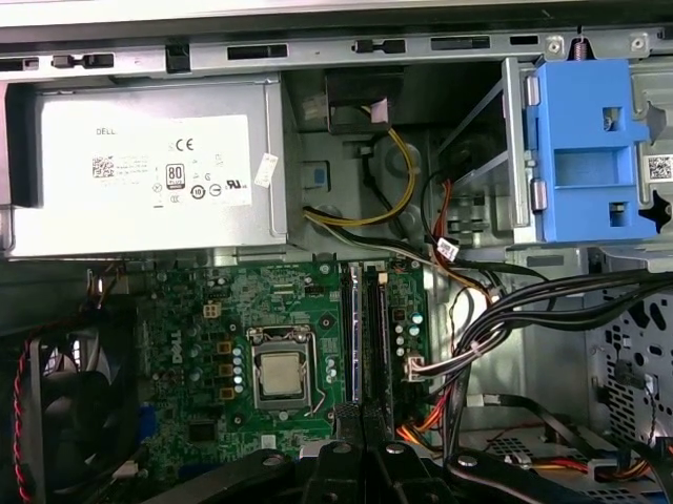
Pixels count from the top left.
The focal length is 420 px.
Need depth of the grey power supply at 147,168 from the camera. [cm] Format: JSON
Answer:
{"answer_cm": 19.5}
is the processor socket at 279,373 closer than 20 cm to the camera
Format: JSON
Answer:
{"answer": false}
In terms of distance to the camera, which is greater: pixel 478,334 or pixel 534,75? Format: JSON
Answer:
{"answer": "pixel 478,334"}
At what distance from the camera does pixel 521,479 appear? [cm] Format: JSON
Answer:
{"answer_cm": 9.4}
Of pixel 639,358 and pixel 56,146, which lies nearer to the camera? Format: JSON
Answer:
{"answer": "pixel 56,146"}
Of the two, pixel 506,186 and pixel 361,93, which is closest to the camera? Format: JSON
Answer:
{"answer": "pixel 361,93"}
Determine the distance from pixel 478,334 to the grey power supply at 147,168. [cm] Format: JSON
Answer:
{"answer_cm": 22.0}
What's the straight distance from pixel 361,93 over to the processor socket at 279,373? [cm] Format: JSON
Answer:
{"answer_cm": 22.1}
